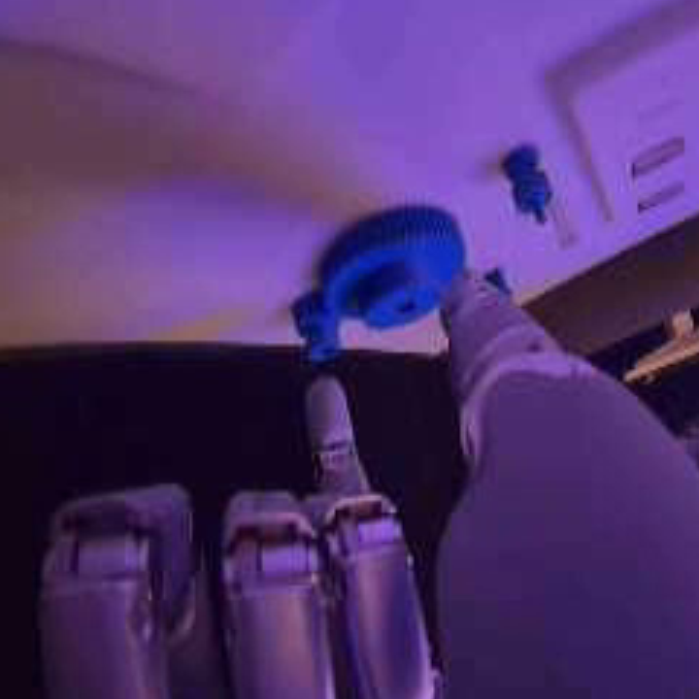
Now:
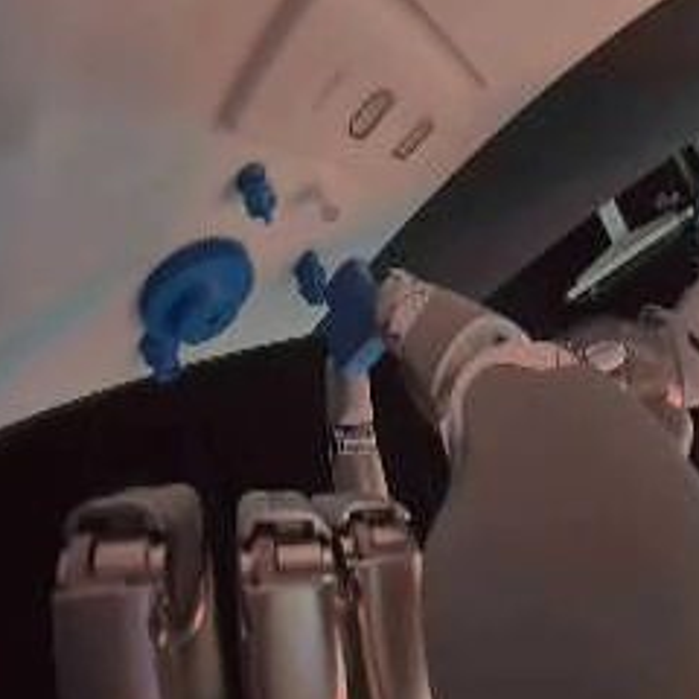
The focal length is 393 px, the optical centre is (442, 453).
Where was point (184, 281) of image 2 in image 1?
[394, 250]
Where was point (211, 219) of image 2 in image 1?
[452, 190]
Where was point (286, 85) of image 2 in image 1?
[639, 83]
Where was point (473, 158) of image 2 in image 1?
[666, 233]
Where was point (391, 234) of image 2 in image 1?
[562, 281]
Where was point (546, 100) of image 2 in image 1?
out of view
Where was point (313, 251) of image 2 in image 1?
[500, 273]
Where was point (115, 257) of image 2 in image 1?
[334, 176]
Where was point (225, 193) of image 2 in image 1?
[487, 168]
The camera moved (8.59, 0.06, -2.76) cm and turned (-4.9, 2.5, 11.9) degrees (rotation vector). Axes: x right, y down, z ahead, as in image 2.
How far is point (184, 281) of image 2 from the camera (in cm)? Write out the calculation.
Same point in image 1: (394, 250)
Lens distortion: too large to triangulate
Depth ≈ 15.2 cm
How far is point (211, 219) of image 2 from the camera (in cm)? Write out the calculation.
Same point in image 1: (452, 190)
Lens distortion: too large to triangulate
Depth ≈ 14.6 cm
